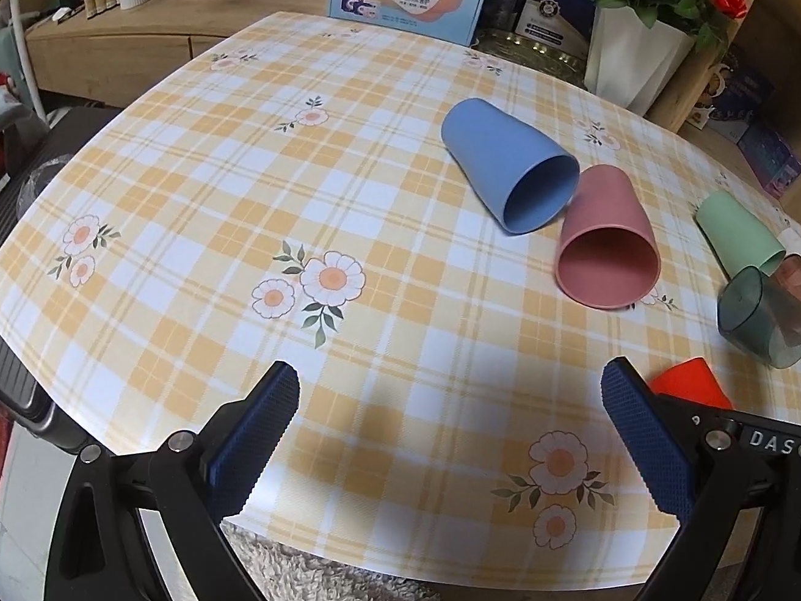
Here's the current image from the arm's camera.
1. Can you tell how far the blue cup near (x=516, y=168) is from the camera? I need it in millimeters. Just the number.
231
2. Actual length of the blue cup near (x=516, y=168), please. I need it in millimeters. Just the number.
116
3. Which sits in front relative to the camera, the red cup near (x=689, y=381) or the pink cup near (x=608, y=259)?
red cup
4. width of the blue cup near (x=516, y=168)? I need it in millimeters. Just the number.
61
5. what is distance of the mint cup near (x=737, y=235) to the camera
I need it in millimeters. Just the number.
301
